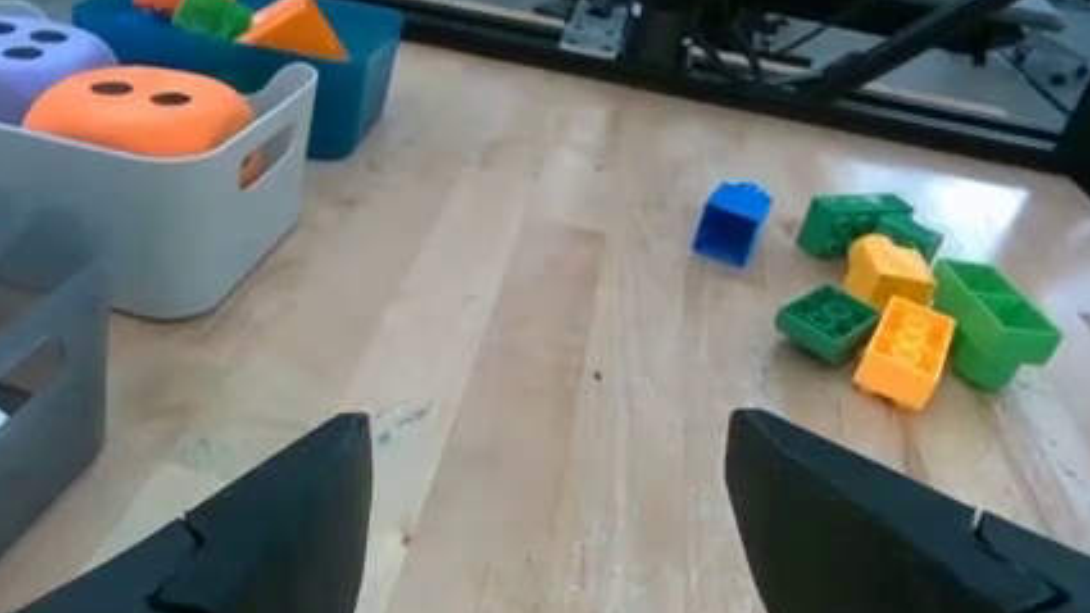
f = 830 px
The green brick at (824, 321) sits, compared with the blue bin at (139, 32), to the right in the photo.
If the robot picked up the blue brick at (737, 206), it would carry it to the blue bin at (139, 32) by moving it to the left in the frame.
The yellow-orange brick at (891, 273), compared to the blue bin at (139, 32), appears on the right side in the image.
